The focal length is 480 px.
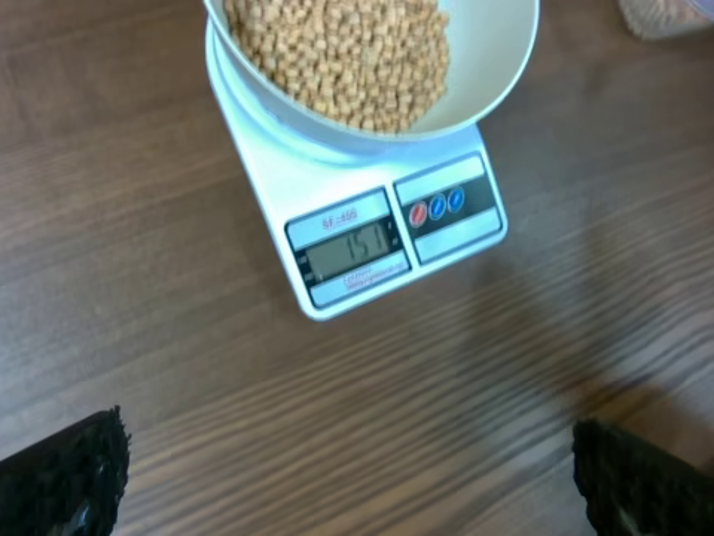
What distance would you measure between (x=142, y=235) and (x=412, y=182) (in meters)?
0.163

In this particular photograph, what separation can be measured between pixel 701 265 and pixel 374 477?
31.5cm

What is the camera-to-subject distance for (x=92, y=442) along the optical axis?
8.4 cm

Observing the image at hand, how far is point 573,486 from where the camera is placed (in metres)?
0.339

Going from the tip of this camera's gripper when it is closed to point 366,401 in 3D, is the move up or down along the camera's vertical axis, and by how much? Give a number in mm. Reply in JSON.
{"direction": "down", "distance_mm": 50}

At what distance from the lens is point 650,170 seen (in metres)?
0.382

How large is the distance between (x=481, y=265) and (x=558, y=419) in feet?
0.406

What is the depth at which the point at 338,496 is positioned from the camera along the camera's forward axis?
29.4 centimetres

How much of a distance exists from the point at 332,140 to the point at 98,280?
15.2 centimetres

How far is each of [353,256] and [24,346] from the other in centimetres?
18.4

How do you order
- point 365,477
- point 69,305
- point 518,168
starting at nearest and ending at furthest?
1. point 69,305
2. point 365,477
3. point 518,168

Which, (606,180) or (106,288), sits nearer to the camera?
(106,288)

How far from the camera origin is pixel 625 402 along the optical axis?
1.173 feet

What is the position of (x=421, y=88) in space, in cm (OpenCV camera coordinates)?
(3.7, -10.3, 27.6)

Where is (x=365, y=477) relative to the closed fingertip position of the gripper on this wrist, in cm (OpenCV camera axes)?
(0.5, 9.6, 20.4)

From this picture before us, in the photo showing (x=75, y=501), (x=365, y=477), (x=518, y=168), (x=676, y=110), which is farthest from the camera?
(x=676, y=110)

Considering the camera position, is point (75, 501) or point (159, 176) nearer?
point (75, 501)

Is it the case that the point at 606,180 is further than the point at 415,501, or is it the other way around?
the point at 606,180

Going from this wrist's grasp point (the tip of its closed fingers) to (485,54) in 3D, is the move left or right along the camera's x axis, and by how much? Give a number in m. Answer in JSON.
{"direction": "right", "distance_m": 0.070}

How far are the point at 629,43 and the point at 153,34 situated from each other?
36.0cm

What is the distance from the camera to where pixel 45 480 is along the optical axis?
7.2 cm

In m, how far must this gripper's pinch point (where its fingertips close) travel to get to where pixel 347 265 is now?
0.198

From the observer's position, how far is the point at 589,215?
36.2cm

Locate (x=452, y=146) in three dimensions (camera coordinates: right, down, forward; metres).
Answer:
(0.062, -0.078, 0.310)

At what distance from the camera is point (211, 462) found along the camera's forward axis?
0.906 feet

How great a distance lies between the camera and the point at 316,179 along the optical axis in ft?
0.926

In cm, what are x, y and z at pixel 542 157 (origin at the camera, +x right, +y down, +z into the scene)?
(13.7, -8.2, 35.5)
